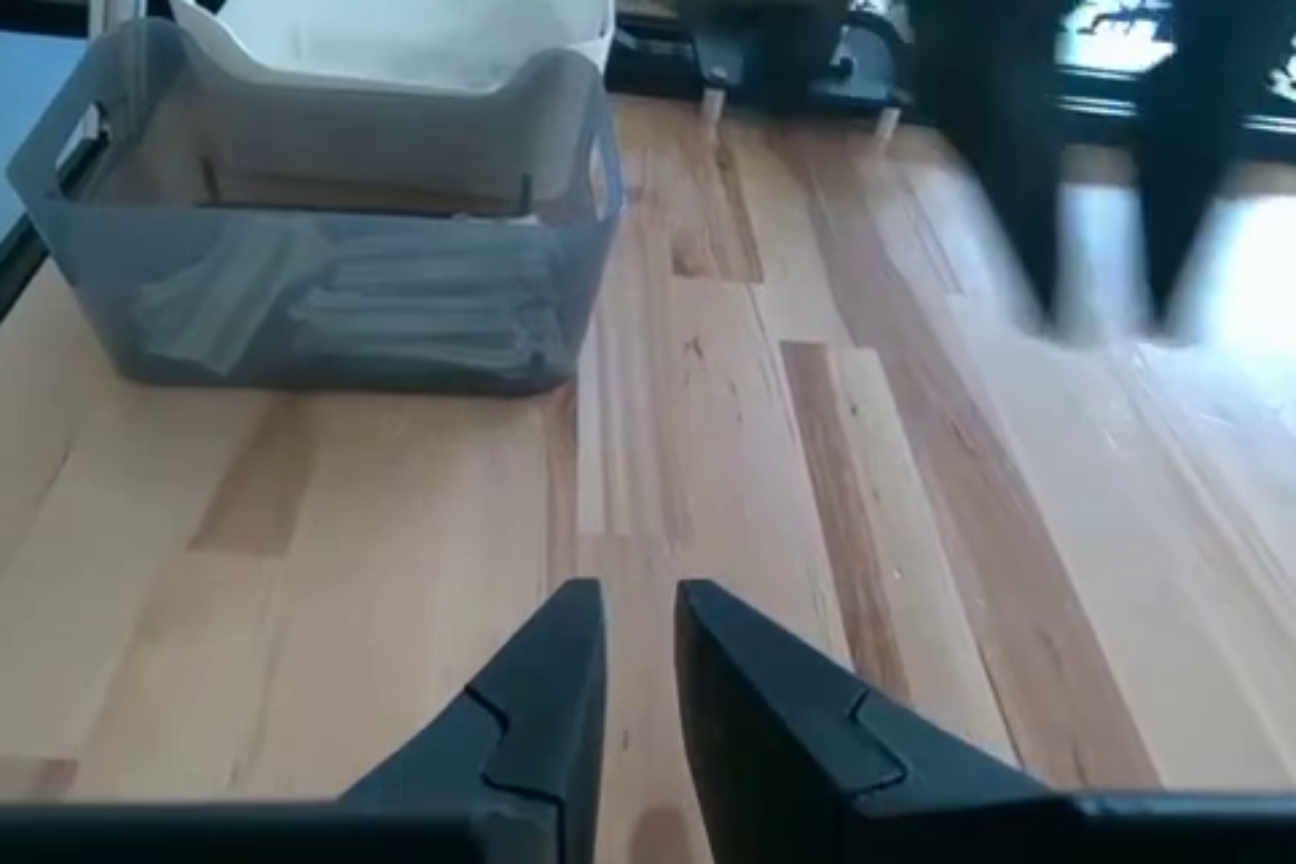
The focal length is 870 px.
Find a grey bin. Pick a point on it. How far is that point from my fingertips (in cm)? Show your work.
Where the fingertips would meet: pixel (650, 614), depth: about 10.9 cm
Grey bin: pixel (315, 237), depth: about 28.0 cm
Ahead = object depth - fingertip depth = 28.0 - 10.9 = 17.1 cm
Right of the fingertips: about -9.2 cm
Down from the fingertips: about -9.2 cm
Straight-line distance = sqrt(ahead^2 + right^2 + down^2) = sqrt(17.1^2 + (-9.2)^2 + (-9.2)^2) = 21.5 cm
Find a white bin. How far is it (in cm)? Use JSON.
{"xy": [409, 33], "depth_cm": 47.9}
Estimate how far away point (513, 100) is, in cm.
37.6
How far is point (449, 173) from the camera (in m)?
0.402
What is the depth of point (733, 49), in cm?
51.9
